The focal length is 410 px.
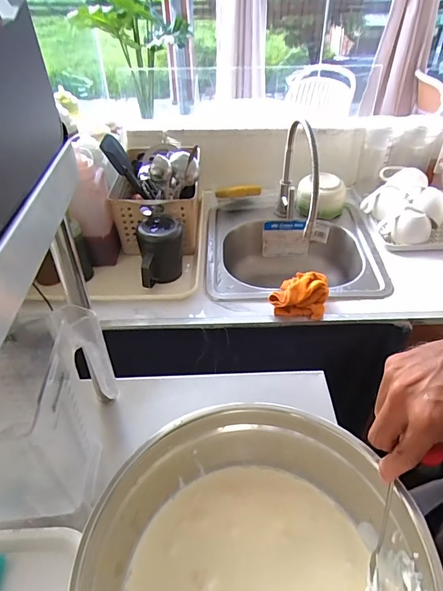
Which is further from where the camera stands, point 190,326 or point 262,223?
point 262,223

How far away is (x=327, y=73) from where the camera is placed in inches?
81.34

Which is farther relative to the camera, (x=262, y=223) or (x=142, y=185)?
(x=262, y=223)

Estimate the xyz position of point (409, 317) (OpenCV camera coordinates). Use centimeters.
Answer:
(34.4, 4.0, 74.5)

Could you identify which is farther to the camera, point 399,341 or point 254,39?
point 254,39

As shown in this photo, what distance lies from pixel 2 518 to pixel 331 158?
94.8cm

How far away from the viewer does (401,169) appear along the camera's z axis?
96.8cm

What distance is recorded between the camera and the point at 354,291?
0.79 m

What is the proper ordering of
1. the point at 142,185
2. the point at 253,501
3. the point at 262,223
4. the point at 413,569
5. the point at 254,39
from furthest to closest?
the point at 254,39 → the point at 262,223 → the point at 142,185 → the point at 253,501 → the point at 413,569

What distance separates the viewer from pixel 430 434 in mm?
291

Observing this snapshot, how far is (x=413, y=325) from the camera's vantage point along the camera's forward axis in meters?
0.74

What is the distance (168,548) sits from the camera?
391 mm

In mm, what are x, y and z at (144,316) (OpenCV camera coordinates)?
(-140, 38, 758)

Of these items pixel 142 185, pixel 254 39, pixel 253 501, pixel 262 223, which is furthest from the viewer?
pixel 254 39

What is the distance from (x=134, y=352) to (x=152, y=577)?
422 mm

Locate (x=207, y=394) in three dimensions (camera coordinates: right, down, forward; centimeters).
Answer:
(-2.0, 14.2, 59.3)

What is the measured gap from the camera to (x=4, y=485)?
1.253 ft

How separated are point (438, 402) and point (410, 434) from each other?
1.28 inches

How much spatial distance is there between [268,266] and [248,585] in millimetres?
737

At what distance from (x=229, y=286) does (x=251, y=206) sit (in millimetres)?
287

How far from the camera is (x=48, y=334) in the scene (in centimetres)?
44.3

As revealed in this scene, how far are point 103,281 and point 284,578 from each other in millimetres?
596

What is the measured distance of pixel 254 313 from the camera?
0.75m
